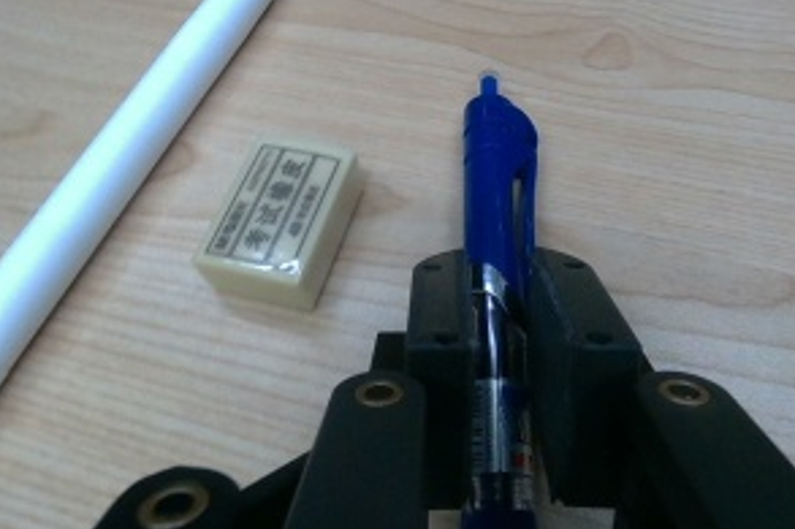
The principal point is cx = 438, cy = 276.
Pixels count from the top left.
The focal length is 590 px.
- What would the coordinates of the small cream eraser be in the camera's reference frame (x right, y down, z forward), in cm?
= (-3.0, -1.0, 11.3)
